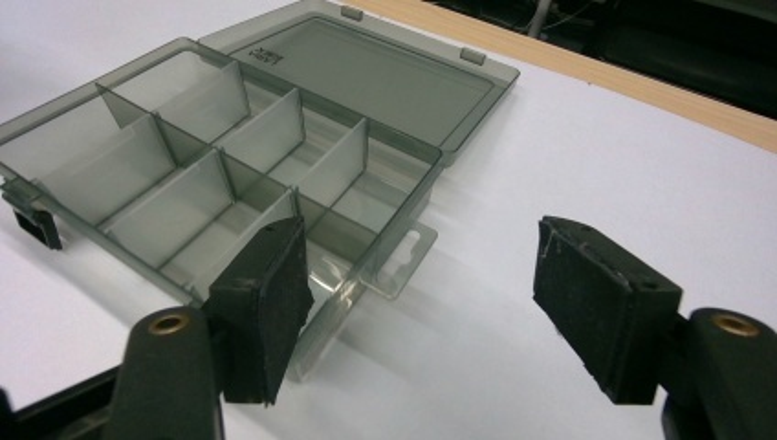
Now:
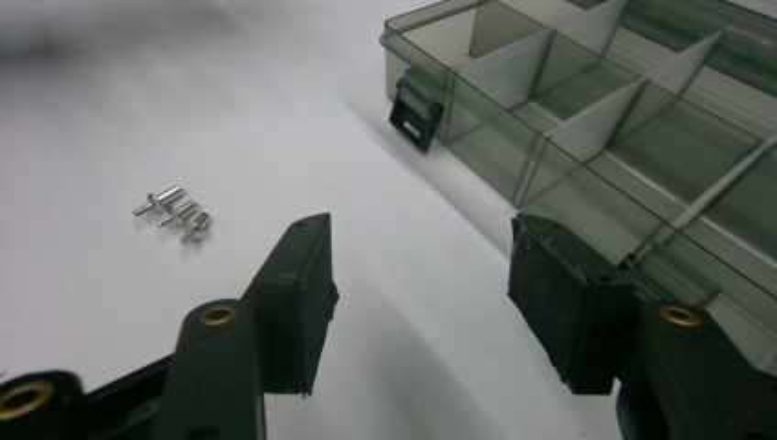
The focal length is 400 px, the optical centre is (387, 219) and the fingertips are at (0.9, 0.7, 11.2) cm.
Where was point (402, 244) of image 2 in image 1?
[26, 350]
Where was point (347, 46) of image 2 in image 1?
out of view
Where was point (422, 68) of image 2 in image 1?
[11, 185]
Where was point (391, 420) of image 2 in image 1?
out of view
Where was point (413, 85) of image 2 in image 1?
[12, 199]
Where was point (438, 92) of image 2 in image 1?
[33, 202]
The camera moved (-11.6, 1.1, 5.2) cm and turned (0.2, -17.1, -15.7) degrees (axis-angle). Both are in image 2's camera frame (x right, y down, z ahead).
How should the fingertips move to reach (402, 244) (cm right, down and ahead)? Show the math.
In image 1: (26, 350)
Lens distortion: small
Without the rotation = (26, 350) rotated by (-0.2, 17.1, 15.7) degrees = (183, 258)
Parallax in x = 183 - 402 = -219 px
Pixels from centre = 183 - 387 = -204 px
Depth = (focal length * move right - pixels from centre * move ahead) / parallax = (400 * (-11.6) - (-204) * 5.2) / (-219) = (-4640 - (-1060.8)) / (-219) = -3579.2 / (-219) = 16.3 cm
Right of the camera = (x - centre x) * depth / focal length = (402 - 387) * 16.3 / 400 = 0.6 cm
Down from the camera = (y - centre y) * depth / focal length = (244 - 219) * 16.3 / 400 = 1.0 cm
Offset = (right, down, depth) - fingertips = (0.6, 1.0, 16.3) - (0.9, 0.7, 11.2) = (-0.3, 0.3, 5.1) cm
Between the fingers? no
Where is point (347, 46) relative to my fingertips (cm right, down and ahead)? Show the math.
In image 1: out of view, so can't triangulate
Depth ≈ 25.2 cm
Right of the camera = (x - centre x) * depth / focal length = (347 - 387) * 25.2 / 400 = -2.5 cm
Down from the camera = (y - centre y) * depth / focal length = (46 - 219) * 25.2 / 400 = -10.9 cm
Offset = (right, down, depth) - fingertips = (-2.5, -10.9, 25.2) - (0.9, 0.7, 11.2) = (-3.4, -11.6, 14.0) cm
Between the fingers? no
